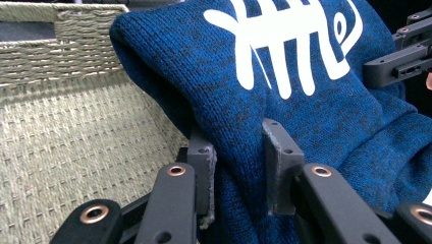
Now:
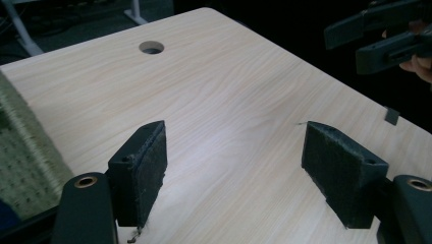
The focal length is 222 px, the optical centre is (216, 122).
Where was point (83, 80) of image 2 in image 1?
hidden
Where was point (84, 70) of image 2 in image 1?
hidden
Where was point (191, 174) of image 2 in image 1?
hidden
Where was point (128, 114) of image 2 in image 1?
hidden
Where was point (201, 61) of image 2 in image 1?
hidden
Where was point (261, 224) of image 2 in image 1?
hidden
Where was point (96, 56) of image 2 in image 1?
hidden
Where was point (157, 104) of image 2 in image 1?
hidden
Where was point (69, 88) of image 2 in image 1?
hidden
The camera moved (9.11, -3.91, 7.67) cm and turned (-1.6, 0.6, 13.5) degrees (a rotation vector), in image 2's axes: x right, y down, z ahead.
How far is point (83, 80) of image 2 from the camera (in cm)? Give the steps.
Same point in image 1: hidden, so can't triangulate
Depth ≈ 35.7 cm
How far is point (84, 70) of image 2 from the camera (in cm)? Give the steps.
Same point in image 1: hidden, so can't triangulate
Depth ≈ 37.3 cm
